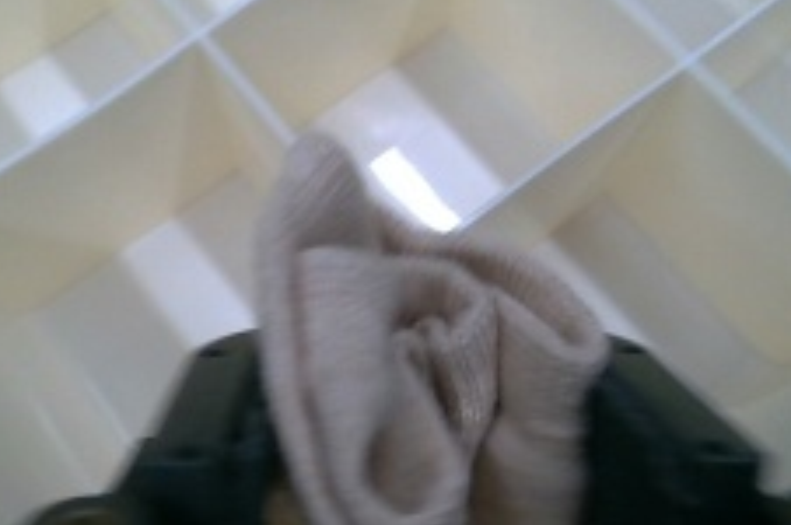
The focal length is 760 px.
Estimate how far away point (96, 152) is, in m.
0.143
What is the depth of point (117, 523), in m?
0.066
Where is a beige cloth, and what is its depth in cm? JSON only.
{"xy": [435, 348], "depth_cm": 9.2}
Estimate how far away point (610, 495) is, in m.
0.083
